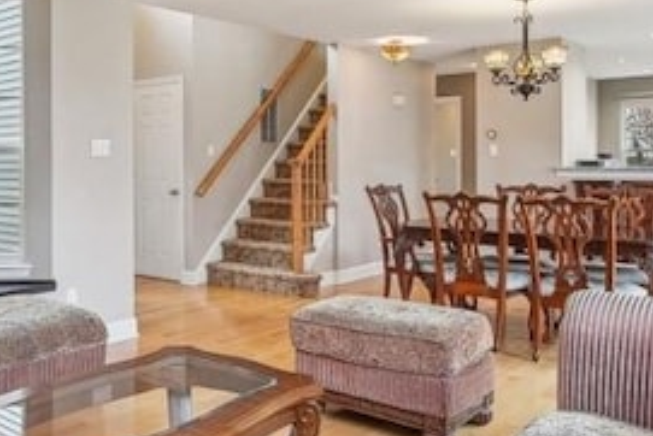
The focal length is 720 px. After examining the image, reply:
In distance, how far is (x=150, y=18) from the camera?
7160 millimetres

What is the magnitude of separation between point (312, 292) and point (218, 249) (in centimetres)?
128

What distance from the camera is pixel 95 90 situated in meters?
4.50

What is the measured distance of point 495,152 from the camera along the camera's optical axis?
8239mm

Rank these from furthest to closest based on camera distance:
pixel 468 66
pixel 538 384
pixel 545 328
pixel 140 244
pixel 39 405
pixel 468 66 > pixel 140 244 > pixel 545 328 > pixel 538 384 > pixel 39 405

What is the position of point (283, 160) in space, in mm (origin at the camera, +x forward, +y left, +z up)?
(7989, 516, 649)

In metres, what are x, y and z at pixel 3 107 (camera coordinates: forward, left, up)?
(4.29, 2.05, 0.70)

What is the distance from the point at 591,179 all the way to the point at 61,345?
559 centimetres

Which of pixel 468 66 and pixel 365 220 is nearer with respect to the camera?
pixel 365 220

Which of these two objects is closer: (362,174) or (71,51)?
(71,51)

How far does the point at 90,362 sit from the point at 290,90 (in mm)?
5346

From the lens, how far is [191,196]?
271 inches

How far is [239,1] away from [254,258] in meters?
2.81

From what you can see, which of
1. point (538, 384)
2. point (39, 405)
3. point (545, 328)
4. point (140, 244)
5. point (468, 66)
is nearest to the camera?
point (39, 405)

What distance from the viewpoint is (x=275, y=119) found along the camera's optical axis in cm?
806

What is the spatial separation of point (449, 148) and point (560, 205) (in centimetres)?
749

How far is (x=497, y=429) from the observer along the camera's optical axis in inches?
135

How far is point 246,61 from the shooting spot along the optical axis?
757cm

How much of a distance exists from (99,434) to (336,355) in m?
1.50

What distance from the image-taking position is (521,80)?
219 inches

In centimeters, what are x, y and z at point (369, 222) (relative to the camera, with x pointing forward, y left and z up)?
(758, -40, -4)

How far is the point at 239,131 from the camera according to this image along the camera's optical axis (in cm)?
748

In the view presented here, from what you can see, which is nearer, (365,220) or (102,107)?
(102,107)
